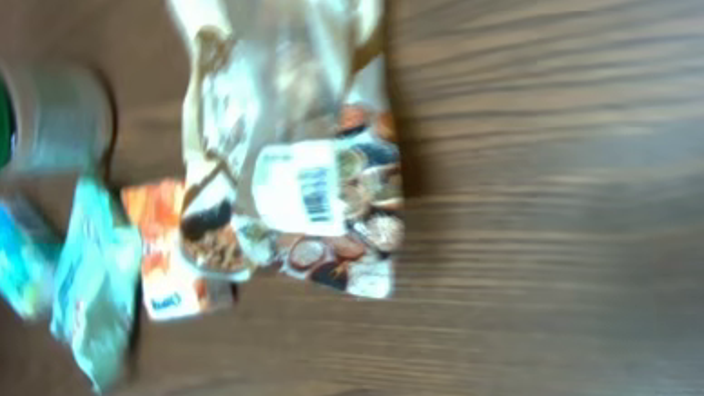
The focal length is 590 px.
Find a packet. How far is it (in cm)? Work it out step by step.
Position in the image: (180, 295)
Edge pixels: (163, 180), (192, 315)
Apparent size = sqrt((192 - 163)**2 + (315 - 180)**2) = 138 px
Physical size ~ 7.3 cm
Depth = focal length * physical size / apparent size = 590 * 7.3 / 138 = 31.2 cm
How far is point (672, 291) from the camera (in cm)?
21.9
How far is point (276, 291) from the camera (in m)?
0.316
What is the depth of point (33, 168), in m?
0.331
